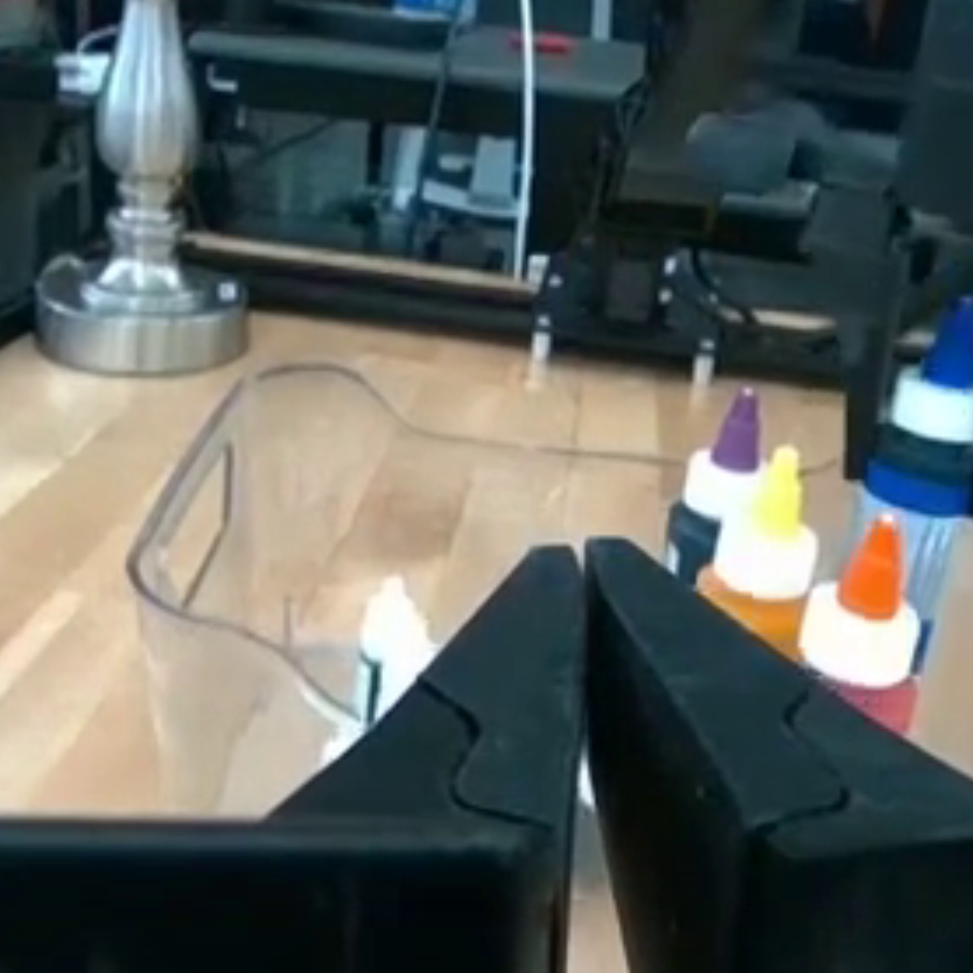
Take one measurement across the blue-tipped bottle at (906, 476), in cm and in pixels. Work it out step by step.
Physical span ≈ 2.9 cm
Endpoints: (870, 467), (969, 492)
Apparent span = sqrt((969 - 870)^2 + (492 - 467)^2) = 102 px
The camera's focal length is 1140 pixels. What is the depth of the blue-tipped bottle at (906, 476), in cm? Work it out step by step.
Distance = focal length * physical span / apparent span = 1140 * 2.9 / 102 = 32.4 cm
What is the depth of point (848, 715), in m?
0.069
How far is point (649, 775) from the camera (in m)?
0.079
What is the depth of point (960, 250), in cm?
32.7
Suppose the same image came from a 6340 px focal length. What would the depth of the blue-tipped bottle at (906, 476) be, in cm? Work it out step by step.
Distance = focal length * physical span / apparent span = 6340 * 2.9 / 102 = 180.3 cm
